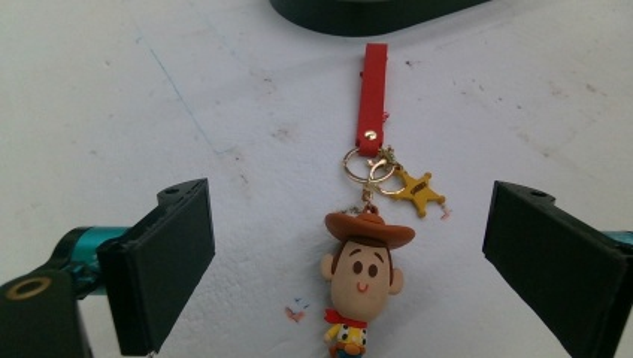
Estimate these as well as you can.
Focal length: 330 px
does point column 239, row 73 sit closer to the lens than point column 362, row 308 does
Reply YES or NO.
NO
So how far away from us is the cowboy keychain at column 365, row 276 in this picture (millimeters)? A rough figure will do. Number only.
138
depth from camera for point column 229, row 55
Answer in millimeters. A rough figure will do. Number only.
257
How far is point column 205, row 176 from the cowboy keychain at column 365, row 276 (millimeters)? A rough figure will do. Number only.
108
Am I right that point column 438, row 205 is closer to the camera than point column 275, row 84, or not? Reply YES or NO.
YES
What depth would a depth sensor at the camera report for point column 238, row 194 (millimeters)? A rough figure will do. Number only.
182
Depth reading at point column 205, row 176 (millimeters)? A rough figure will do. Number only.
188
